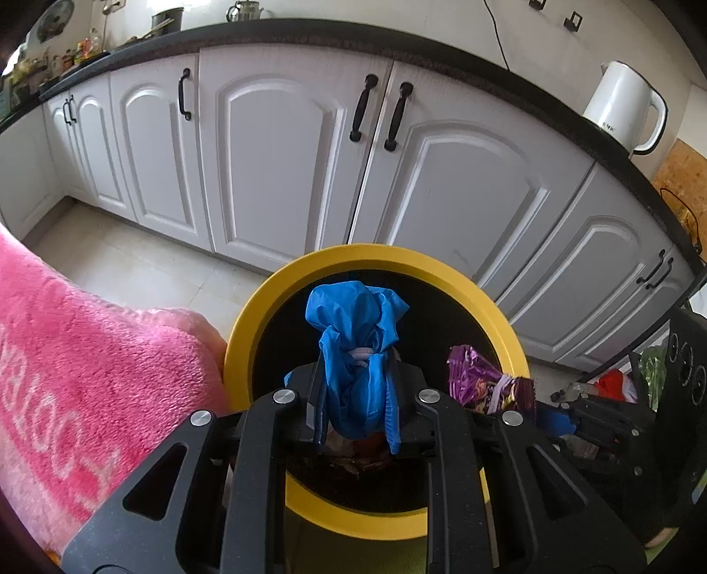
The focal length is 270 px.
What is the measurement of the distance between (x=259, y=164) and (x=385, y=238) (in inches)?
12.62

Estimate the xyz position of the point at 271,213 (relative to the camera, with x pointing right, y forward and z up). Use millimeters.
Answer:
(-194, 617, 161)

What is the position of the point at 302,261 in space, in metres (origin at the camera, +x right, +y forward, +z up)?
(-0.048, 0.260, 0.019)

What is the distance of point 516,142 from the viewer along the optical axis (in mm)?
356

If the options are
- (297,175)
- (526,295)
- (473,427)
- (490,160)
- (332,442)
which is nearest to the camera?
(473,427)

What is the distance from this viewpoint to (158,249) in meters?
0.852

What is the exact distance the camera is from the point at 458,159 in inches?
16.42

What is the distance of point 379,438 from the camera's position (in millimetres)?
336

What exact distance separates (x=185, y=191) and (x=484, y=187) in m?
0.739

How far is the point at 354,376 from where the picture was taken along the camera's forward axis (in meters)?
0.095

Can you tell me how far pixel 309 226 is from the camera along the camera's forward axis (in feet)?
2.027

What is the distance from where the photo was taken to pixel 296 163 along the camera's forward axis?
50.5 centimetres

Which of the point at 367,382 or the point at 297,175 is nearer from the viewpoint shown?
the point at 367,382

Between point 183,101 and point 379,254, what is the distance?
22.01 inches

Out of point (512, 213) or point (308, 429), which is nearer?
point (308, 429)

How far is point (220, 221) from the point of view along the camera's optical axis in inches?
26.74

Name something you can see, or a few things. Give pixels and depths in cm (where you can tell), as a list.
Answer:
- pink blanket (88, 361)
- purple wrapper (481, 379): 13.8 cm
- crumpled blue plastic bag (353, 318): 10.1 cm
- black countertop (486, 84): 29.8 cm
- white kettle (623, 106)

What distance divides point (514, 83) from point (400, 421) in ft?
1.509
